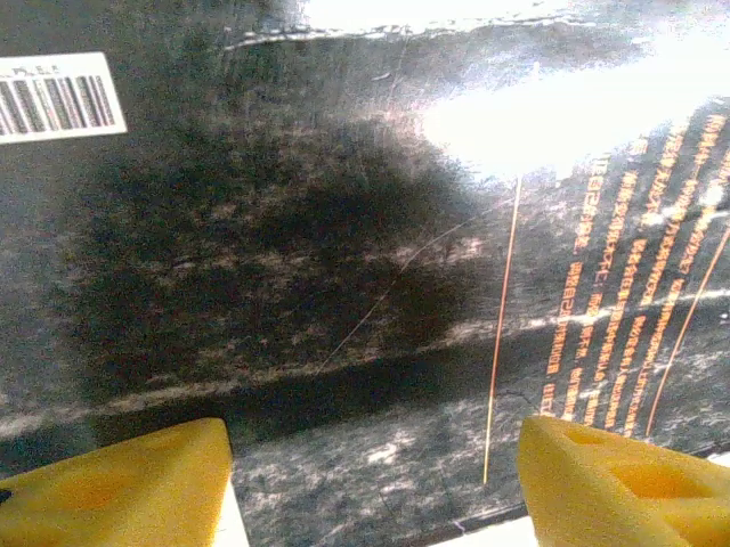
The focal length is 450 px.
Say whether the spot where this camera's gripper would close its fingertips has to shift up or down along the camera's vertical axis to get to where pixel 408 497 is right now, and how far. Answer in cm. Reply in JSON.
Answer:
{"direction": "down", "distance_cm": 2.6}

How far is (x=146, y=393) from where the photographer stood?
86mm

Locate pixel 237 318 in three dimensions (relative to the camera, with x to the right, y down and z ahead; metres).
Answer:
(-0.024, 0.009, 0.084)

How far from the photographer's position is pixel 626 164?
0.298ft

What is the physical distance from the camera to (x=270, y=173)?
7.4cm

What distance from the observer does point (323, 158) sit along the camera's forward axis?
0.247ft

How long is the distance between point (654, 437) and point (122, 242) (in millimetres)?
155

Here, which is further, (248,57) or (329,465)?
(329,465)

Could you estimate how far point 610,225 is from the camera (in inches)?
3.80

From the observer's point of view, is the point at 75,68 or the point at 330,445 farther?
the point at 330,445

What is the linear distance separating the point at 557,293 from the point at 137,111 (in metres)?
0.090

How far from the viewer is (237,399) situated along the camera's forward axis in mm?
92

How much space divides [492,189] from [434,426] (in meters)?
0.060

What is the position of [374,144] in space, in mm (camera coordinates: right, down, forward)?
(1, -22, 76)

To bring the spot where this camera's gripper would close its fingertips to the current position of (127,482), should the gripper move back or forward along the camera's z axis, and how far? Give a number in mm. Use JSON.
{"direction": "back", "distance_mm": 23}

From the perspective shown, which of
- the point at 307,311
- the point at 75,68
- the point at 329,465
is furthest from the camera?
the point at 329,465

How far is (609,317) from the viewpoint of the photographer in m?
0.109

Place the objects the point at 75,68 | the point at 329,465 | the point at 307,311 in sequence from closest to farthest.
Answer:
1. the point at 75,68
2. the point at 307,311
3. the point at 329,465

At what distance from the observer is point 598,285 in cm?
10.4

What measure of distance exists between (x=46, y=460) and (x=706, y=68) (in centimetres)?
14.9

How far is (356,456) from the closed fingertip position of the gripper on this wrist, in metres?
0.019

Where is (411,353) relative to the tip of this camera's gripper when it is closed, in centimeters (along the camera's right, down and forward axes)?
(0.8, -1.7, 0.5)

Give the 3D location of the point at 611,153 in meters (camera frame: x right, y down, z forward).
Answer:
(0.049, -0.023, 0.089)

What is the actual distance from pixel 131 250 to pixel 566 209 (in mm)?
82

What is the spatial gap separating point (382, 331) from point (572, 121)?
5.5 cm

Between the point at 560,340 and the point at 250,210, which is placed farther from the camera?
the point at 560,340

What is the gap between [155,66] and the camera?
0.209 feet
